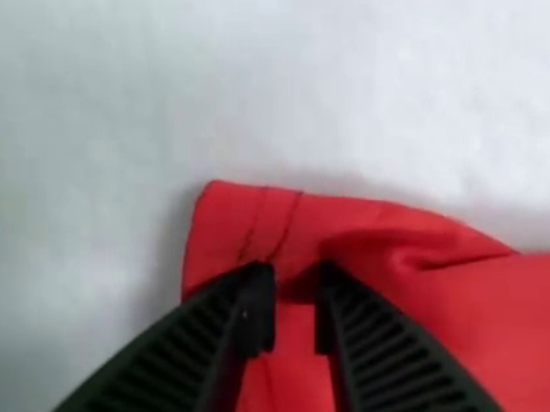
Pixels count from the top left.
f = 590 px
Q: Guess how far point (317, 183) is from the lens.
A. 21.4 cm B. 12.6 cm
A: B. 12.6 cm
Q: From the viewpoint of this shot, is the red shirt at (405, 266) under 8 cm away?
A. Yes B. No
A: B. No
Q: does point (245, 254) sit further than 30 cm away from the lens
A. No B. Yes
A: A. No
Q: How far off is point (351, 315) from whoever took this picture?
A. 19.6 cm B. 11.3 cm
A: B. 11.3 cm
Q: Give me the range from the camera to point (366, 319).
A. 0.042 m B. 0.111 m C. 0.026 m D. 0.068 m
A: B. 0.111 m
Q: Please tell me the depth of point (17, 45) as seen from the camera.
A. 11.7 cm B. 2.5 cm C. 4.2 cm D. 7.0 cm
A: A. 11.7 cm
